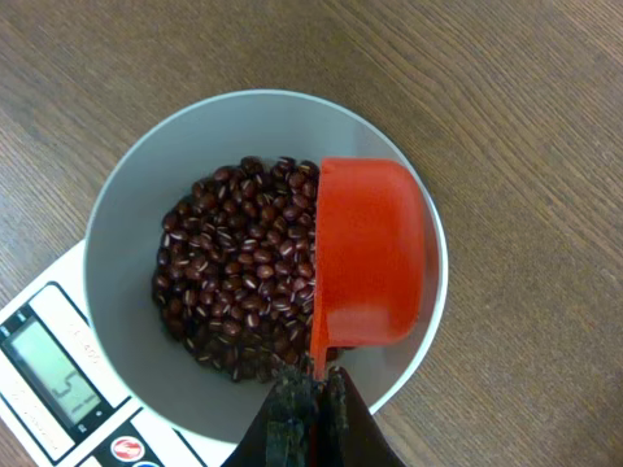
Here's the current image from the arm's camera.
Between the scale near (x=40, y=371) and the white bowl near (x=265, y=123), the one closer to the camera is the white bowl.
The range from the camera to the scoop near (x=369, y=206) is 108 mm.
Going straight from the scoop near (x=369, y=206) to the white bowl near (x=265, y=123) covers 75 mm.
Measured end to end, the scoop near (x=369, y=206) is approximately 49 mm.
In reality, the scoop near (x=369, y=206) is 27 mm wide.
